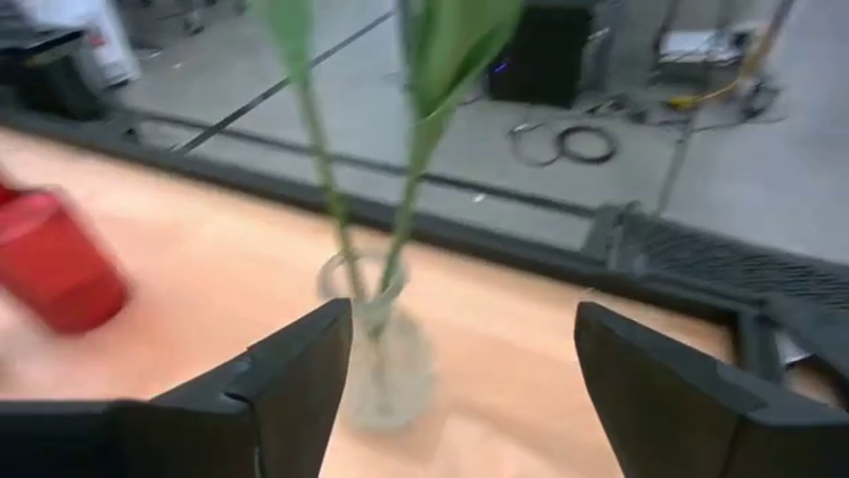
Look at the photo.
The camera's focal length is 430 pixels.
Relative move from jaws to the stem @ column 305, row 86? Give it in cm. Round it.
The move that takes the tool tip to the stem @ column 305, row 86, in its own frame, is 5cm left, 5cm up and 7cm forward.
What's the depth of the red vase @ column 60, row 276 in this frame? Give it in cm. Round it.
The image puts the red vase @ column 60, row 276 at a depth of 27cm.
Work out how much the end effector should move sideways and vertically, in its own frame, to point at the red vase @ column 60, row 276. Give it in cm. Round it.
The alignment correction needed for the red vase @ column 60, row 276 in the tool frame is 25cm left and 6cm down.
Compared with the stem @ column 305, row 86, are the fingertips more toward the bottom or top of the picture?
The fingertips are closer to the bottom edge than the stem @ column 305, row 86.
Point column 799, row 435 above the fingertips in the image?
No.
